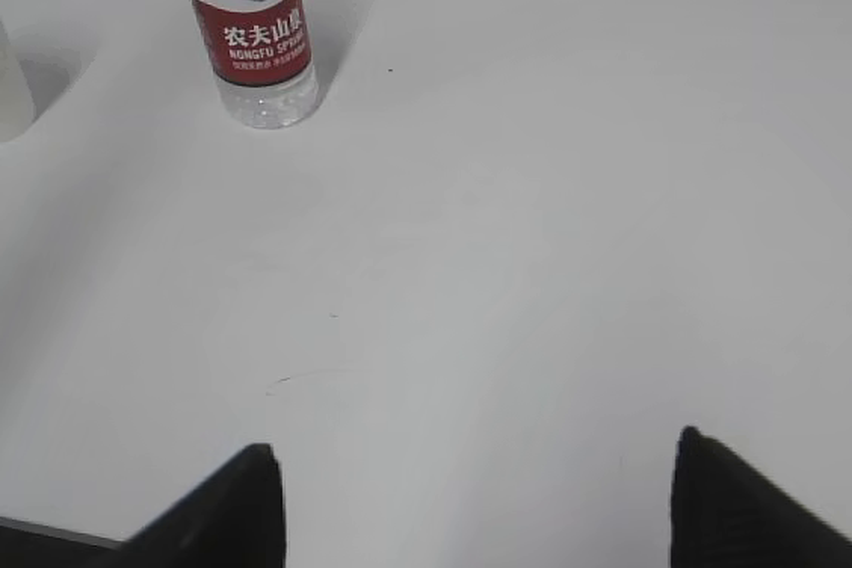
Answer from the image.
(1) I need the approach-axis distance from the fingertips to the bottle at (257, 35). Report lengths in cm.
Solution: 36.3
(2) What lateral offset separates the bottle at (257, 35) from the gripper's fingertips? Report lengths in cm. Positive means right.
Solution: -12.0
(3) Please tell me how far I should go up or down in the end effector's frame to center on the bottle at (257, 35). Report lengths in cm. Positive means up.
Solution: 5.1
